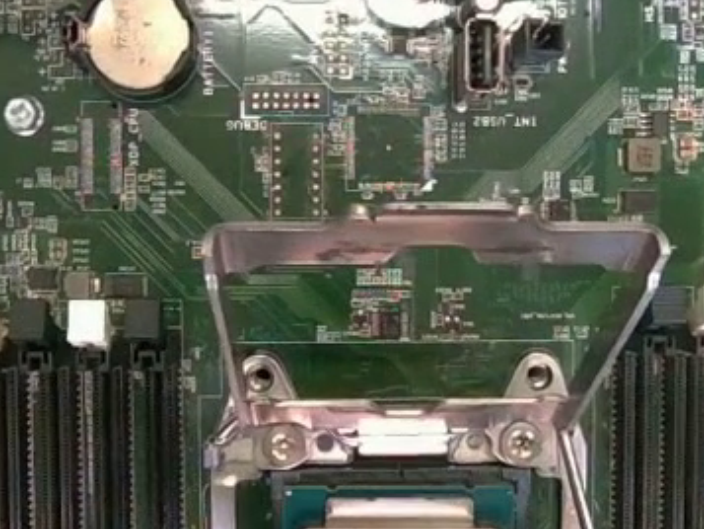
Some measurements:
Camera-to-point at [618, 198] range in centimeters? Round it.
16
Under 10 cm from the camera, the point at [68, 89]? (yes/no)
no
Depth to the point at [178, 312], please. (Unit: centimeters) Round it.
16
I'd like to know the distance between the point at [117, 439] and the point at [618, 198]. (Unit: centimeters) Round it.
11
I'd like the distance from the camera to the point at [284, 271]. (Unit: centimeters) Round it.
16
